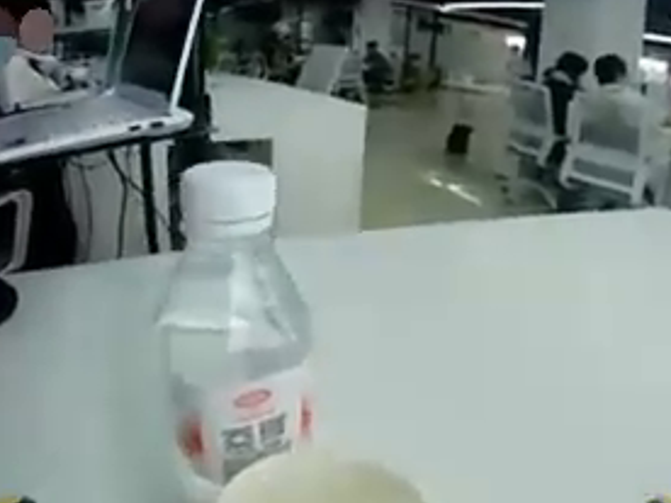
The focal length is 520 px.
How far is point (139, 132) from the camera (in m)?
0.503
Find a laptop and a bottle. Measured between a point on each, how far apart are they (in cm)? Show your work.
Laptop: pixel (168, 49), depth ≈ 53.9 cm
Bottle: pixel (232, 317), depth ≈ 16.9 cm
Offset in the image plane ≈ 32.2 cm
Depth offset = 53.9 - 16.9 = 37.0 cm
Straight-line distance = √(offset in the image plane² + depth offset²) = √(32.2² + 37.0²) = 49.0 cm
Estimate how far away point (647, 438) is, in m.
0.302
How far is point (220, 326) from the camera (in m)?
0.169
